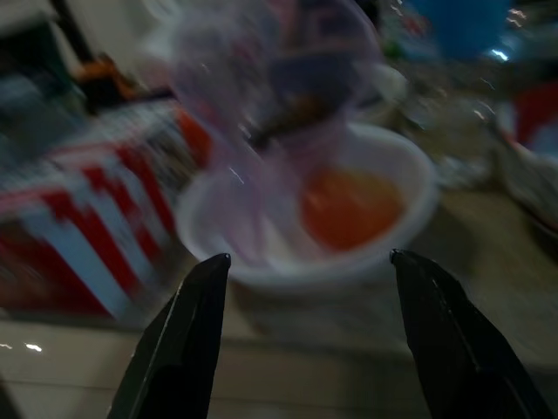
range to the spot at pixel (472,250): 21.9 centimeters
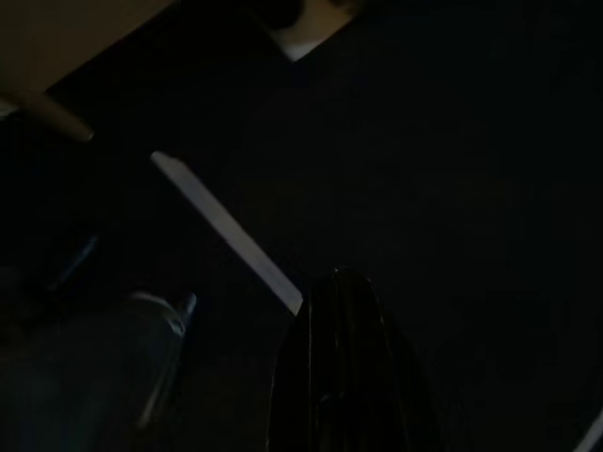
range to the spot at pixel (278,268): 60.7 centimeters
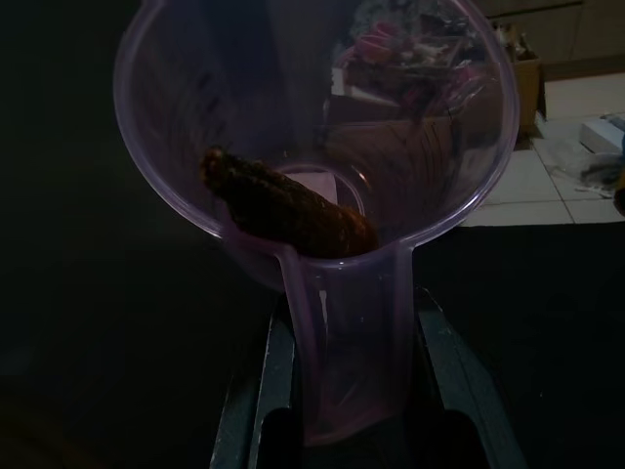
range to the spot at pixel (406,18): 12.9 centimeters
